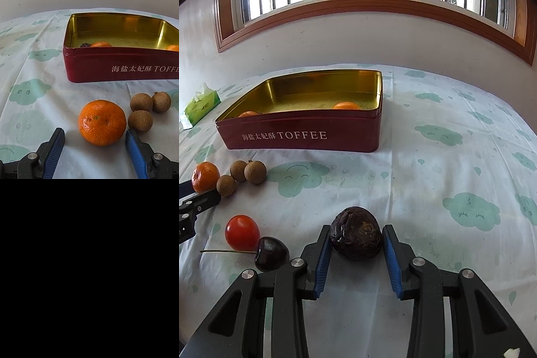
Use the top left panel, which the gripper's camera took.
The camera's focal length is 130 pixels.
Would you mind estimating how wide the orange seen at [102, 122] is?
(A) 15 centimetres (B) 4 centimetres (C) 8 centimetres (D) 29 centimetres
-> (B) 4 centimetres
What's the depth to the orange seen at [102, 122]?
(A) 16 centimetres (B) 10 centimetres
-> (B) 10 centimetres
